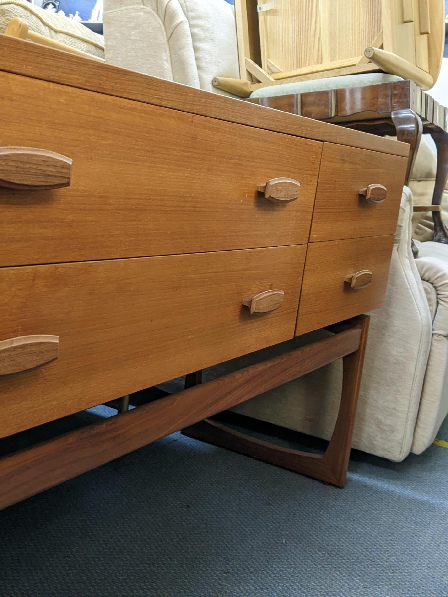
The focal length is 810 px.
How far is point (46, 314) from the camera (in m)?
1.242
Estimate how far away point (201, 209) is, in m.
1.385
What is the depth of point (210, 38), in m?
2.241
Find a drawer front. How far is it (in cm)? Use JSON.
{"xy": [334, 284], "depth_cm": 172.4}
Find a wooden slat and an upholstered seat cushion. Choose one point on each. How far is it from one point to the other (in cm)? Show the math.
Wooden slat: at (321, 75), depth ≈ 221.9 cm
Upholstered seat cushion: at (325, 85), depth ≈ 218.5 cm
Gap across the image ≈ 3.6 cm
Depth gap = 221.9 − 218.5 = 3.4 cm
Distance = √(gap across the image² + depth gap²) = √(3.6² + 3.4²) = 5.0 cm
